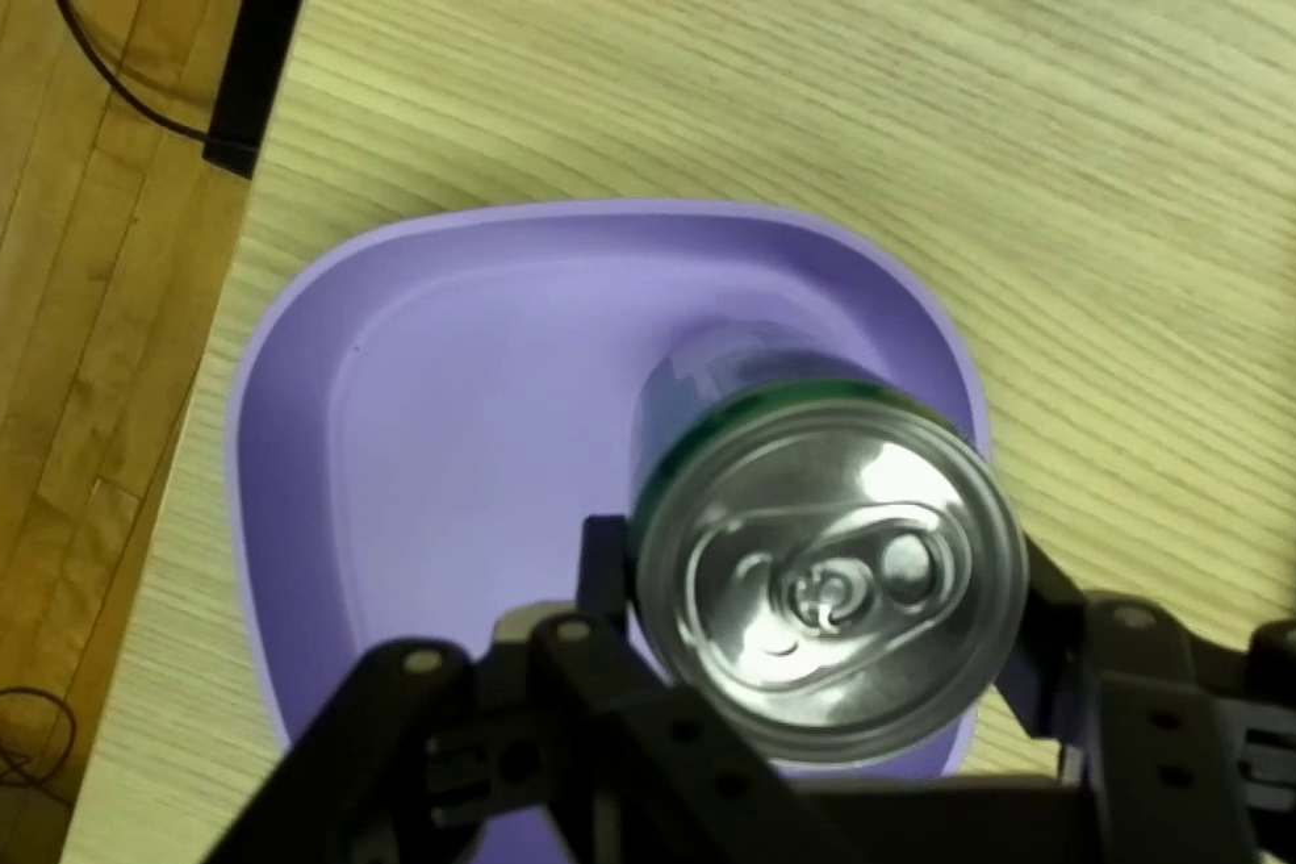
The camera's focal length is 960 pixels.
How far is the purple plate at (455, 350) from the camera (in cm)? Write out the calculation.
True span ≈ 16.6 cm
Edges: (233, 528), (884, 254)
Apparent span = sqrt((884 - 233)^2 + (528 - 254)^2) = 706 px
Distance from the camera = focal length * true span / apparent span = 960 * 16.6 / 706 = 22.6 cm
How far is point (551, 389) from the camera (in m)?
0.251
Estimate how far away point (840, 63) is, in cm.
22.6
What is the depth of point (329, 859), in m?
0.086
